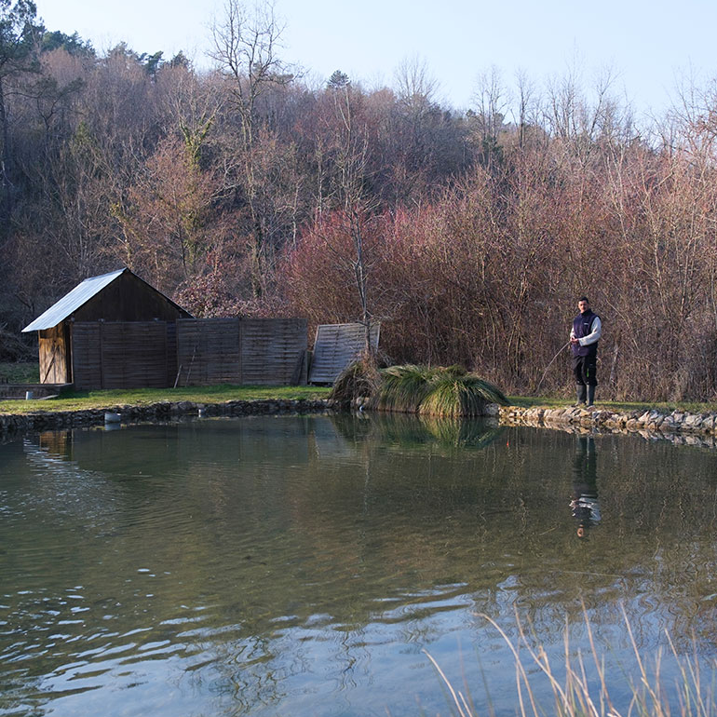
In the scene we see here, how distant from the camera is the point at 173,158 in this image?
30.1m

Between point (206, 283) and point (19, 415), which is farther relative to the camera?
point (206, 283)

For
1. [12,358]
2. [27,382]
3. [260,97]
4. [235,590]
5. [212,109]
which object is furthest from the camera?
[260,97]

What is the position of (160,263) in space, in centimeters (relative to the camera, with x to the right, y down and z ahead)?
(-644, -307, 2905)

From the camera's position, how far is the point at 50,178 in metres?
35.0

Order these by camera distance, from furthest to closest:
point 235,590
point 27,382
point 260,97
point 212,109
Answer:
point 260,97
point 212,109
point 27,382
point 235,590

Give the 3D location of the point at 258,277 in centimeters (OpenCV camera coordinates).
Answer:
(-313, -252, 2797)

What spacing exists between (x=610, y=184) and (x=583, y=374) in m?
4.41

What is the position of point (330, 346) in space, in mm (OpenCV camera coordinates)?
(-638, -260, 20061)

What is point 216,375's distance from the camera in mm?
20321

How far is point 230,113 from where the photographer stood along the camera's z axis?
32021 millimetres

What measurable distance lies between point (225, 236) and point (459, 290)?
44.4 ft

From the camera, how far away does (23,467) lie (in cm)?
998

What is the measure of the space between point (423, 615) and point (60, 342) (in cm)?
1660

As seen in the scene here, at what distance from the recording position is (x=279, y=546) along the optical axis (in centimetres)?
631

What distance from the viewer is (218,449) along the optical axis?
11.5 metres

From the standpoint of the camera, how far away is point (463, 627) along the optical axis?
459 cm

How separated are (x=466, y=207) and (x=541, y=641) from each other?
605 inches

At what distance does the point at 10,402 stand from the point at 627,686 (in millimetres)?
14611

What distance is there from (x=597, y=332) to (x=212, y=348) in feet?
32.2

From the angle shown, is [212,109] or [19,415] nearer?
[19,415]

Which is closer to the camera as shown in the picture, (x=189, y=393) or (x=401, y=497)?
(x=401, y=497)

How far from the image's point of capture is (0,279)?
31.1 metres
